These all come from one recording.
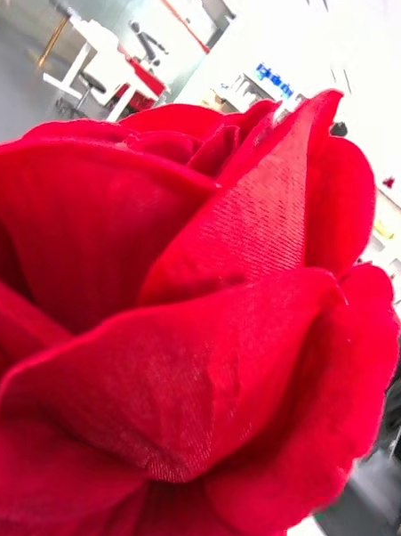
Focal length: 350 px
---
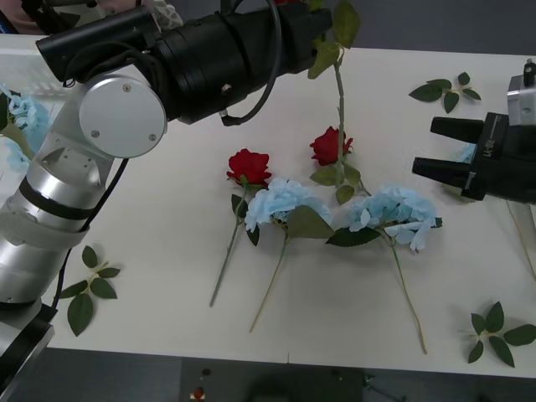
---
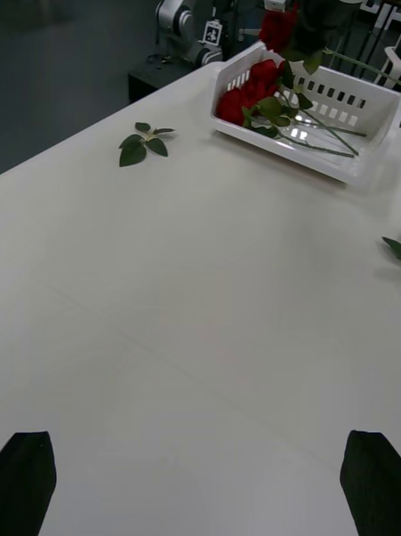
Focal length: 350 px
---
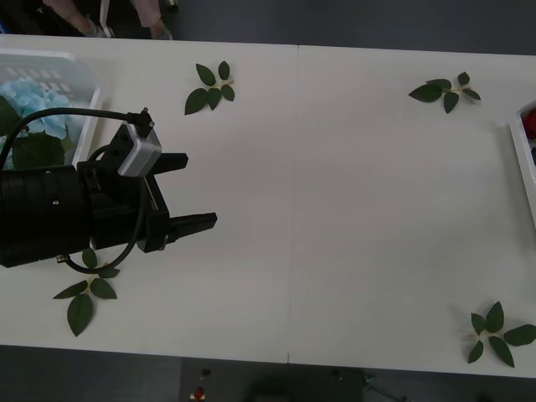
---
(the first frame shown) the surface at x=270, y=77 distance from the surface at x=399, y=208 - 2.93 m
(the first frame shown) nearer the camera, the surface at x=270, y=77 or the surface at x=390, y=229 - the surface at x=390, y=229
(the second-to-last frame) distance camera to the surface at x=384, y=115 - 0.79 m
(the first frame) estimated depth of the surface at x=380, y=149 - 5.07 m
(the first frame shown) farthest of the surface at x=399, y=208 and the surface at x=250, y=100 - the surface at x=250, y=100
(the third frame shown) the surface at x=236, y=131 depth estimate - 0.72 m
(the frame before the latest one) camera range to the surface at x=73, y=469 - 0.33 m
